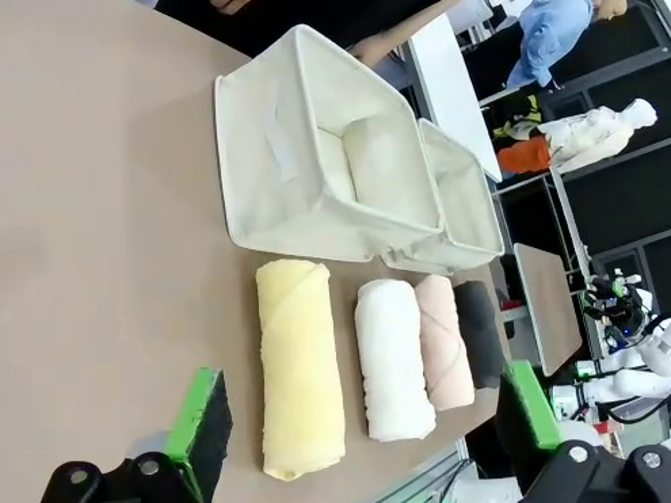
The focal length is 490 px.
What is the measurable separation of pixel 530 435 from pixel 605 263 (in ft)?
14.029

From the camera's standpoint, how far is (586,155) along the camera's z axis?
277.6cm

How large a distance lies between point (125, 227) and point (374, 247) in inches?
13.90

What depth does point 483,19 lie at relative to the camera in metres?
3.027

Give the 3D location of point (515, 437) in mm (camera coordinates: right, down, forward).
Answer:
(47, 49, 118)

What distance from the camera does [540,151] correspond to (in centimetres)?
293.6

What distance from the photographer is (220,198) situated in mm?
522

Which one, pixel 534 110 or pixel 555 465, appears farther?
pixel 534 110

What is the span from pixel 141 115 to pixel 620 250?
13.551 feet

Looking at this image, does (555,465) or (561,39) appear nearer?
(555,465)

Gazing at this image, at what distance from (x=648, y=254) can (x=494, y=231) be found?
11.434 feet

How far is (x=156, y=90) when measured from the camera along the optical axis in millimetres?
485

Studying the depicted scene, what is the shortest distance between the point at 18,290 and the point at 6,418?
0.094 m

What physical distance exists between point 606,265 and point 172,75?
408.5cm

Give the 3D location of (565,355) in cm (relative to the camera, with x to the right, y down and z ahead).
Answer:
(115.0, 53.0, 224.6)

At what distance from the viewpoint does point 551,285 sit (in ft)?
7.821

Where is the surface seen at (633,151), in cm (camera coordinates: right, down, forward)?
(252.5, -84.5, 358.5)

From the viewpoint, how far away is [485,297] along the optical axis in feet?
3.033

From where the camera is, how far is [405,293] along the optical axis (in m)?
0.639

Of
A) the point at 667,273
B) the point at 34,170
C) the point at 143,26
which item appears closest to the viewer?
the point at 34,170

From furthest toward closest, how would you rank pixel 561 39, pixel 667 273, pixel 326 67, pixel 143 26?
1. pixel 667 273
2. pixel 561 39
3. pixel 326 67
4. pixel 143 26

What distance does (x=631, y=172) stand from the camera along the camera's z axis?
3617mm

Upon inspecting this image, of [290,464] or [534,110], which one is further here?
[534,110]
